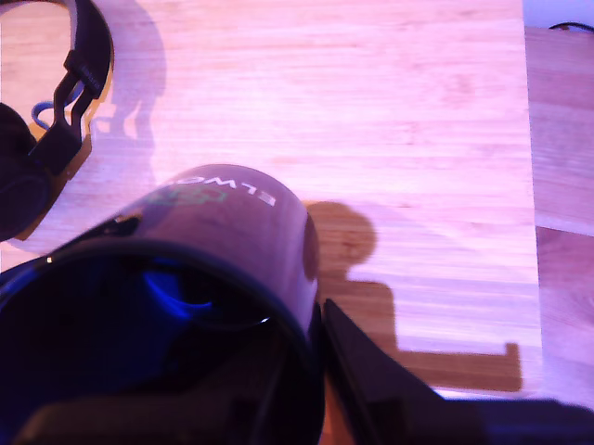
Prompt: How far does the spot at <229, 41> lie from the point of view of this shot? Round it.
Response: approximately 26 centimetres

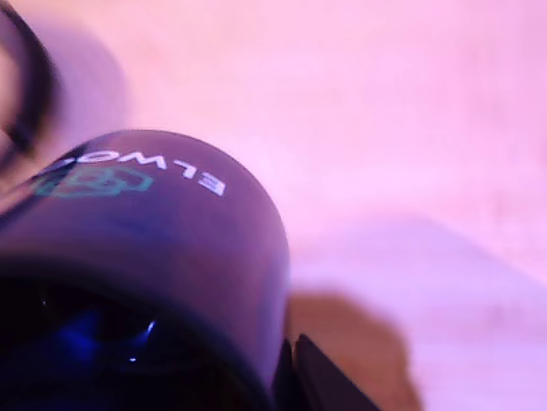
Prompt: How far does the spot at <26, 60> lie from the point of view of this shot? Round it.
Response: approximately 26 centimetres

